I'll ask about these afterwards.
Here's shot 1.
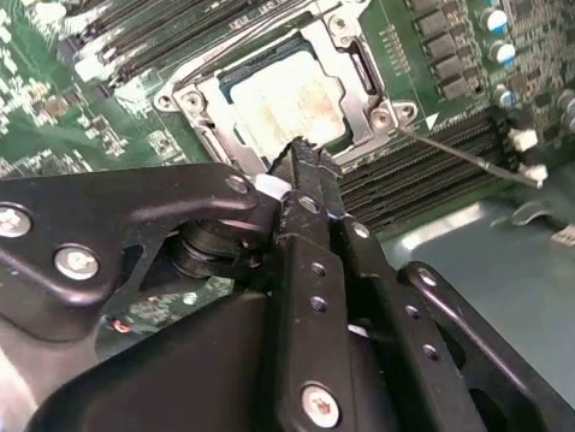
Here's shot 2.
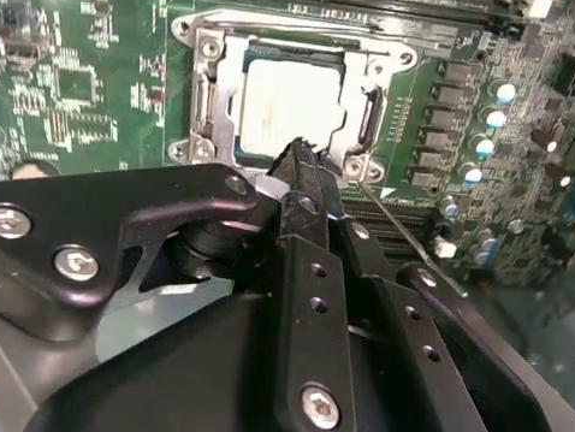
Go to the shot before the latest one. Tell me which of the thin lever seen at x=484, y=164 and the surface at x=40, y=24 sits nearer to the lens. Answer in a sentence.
Of the surface at x=40, y=24 and the thin lever seen at x=484, y=164, the one nearer the lens is the surface at x=40, y=24.
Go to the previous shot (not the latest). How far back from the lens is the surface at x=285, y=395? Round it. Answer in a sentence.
The surface at x=285, y=395 has a depth from the camera of 6 centimetres.
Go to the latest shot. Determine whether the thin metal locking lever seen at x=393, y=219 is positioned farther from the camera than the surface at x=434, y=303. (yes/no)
Yes.
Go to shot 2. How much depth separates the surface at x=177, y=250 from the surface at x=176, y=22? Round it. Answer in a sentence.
The front-to-back separation from the surface at x=177, y=250 back to the surface at x=176, y=22 is 8 centimetres.
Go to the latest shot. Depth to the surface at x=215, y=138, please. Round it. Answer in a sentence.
In camera coordinates, the surface at x=215, y=138 has a depth of 21 centimetres.
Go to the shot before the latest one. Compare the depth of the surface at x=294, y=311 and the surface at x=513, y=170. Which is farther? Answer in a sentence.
Of the surface at x=294, y=311 and the surface at x=513, y=170, the one farther from the camera is the surface at x=513, y=170.
